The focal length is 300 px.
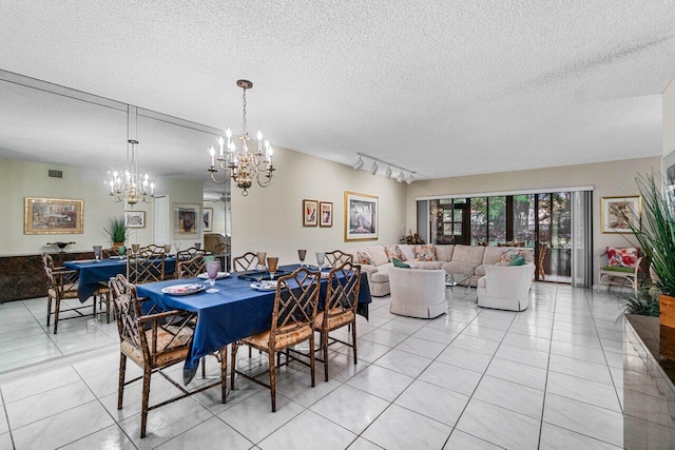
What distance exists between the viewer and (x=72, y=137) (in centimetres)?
329

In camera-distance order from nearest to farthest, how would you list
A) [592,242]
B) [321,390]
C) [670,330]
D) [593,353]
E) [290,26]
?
1. [670,330]
2. [290,26]
3. [321,390]
4. [593,353]
5. [592,242]

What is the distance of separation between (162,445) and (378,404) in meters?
1.40

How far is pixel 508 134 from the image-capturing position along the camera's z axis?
14.4ft

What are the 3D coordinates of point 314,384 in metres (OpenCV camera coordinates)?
(-0.19, 1.30, 2.48)

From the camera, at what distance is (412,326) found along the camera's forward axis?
3.94 metres

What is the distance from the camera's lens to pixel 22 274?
309 centimetres

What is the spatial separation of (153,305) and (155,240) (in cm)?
150

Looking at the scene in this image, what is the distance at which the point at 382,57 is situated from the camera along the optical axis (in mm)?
2402

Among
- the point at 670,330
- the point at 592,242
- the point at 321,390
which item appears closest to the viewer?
the point at 670,330

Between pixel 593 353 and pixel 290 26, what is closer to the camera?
pixel 290 26

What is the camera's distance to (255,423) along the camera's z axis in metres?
2.01

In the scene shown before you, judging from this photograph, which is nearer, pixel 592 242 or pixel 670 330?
pixel 670 330

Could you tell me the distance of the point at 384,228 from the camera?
7742 millimetres

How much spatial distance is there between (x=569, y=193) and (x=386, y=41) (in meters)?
6.81

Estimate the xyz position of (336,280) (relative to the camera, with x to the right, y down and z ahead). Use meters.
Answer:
(0.00, 0.52, 2.85)

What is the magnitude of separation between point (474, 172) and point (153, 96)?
674cm

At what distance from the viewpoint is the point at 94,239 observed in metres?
3.40

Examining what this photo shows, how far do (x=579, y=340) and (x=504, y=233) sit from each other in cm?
454

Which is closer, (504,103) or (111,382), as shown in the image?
(111,382)

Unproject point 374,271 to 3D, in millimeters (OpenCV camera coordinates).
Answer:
(709, 879, 5750)

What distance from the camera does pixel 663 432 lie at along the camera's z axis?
1035 mm

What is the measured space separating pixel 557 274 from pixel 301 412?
25.1 feet
